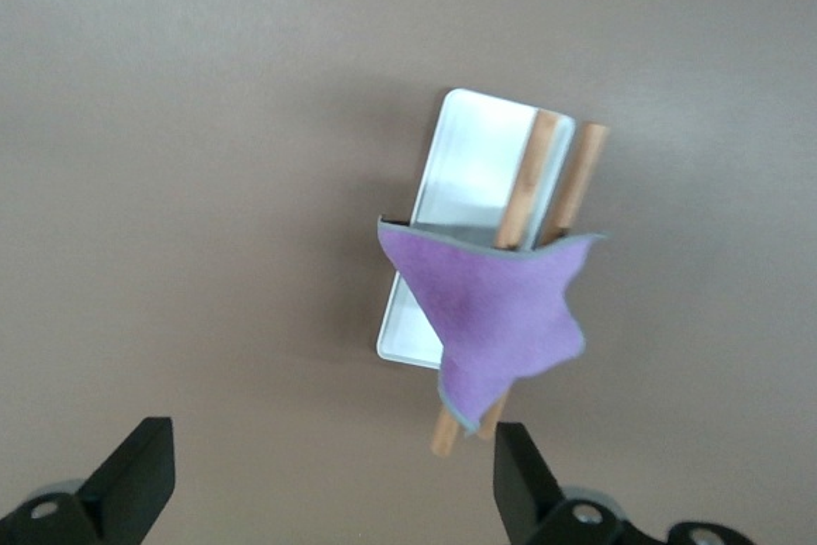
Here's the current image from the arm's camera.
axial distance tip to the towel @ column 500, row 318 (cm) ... 18
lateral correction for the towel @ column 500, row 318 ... right
